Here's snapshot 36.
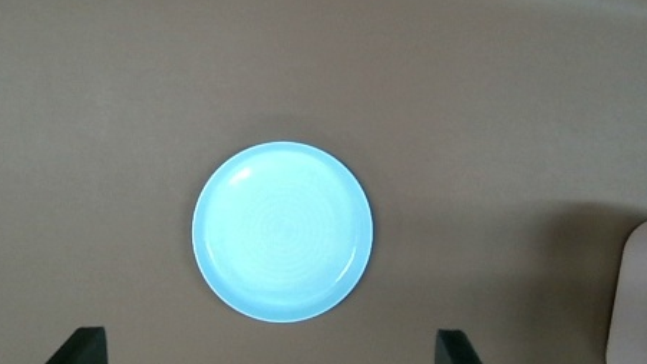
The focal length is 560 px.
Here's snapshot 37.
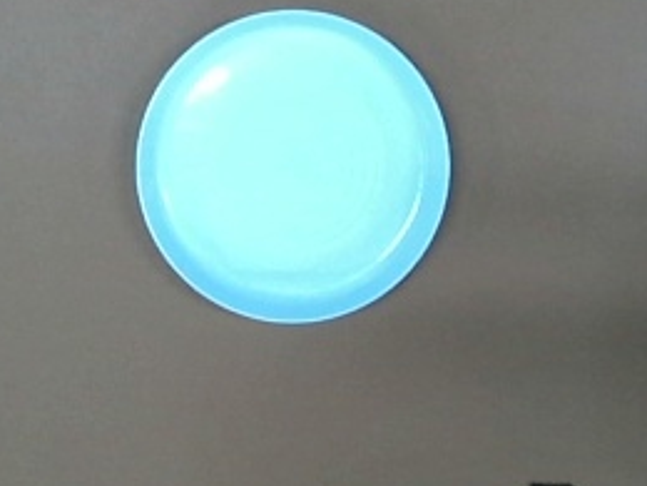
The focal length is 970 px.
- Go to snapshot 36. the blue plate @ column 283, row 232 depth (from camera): 585 mm
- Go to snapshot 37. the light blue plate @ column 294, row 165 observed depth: 585 mm
